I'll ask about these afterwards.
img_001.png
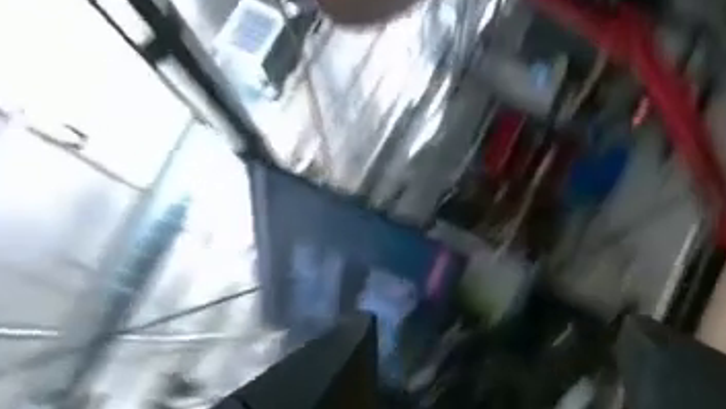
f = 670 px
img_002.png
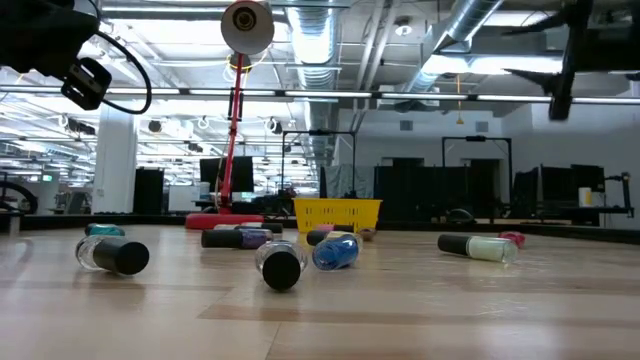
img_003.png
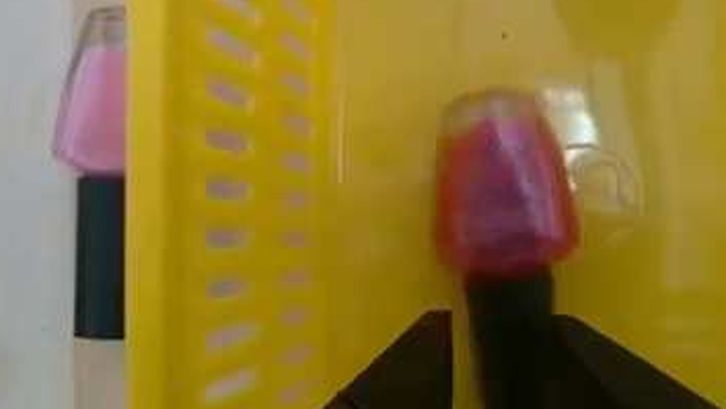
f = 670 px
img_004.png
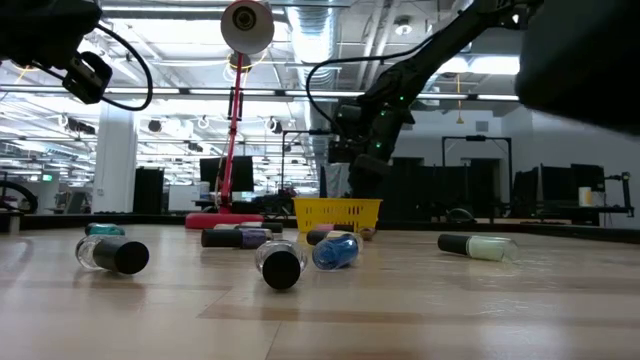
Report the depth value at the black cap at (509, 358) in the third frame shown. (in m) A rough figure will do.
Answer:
roughly 0.1 m
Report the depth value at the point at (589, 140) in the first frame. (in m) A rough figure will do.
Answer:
roughly 4.0 m
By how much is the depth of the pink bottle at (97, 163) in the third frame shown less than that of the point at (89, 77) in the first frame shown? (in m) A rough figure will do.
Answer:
3.1 m
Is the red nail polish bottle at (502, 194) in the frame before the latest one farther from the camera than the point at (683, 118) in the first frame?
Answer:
no
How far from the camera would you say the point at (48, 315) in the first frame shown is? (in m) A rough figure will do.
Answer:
roughly 3.7 m
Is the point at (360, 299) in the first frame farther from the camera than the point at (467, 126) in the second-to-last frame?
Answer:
yes
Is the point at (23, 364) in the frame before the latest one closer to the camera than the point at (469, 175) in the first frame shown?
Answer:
yes
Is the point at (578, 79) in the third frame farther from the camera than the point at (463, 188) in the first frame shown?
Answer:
no
